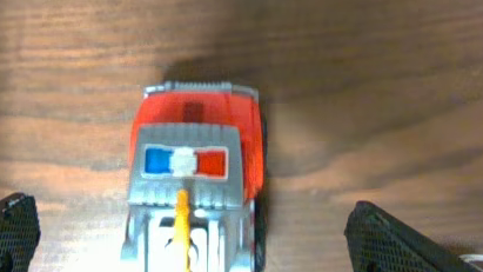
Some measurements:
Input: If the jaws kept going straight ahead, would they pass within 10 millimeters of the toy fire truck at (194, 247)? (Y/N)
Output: N.
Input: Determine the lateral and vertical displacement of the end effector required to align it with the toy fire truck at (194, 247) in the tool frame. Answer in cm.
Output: Right: 0.2 centimeters and down: 3.2 centimeters.
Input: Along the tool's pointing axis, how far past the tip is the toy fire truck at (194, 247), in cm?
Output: 2.4 centimeters.
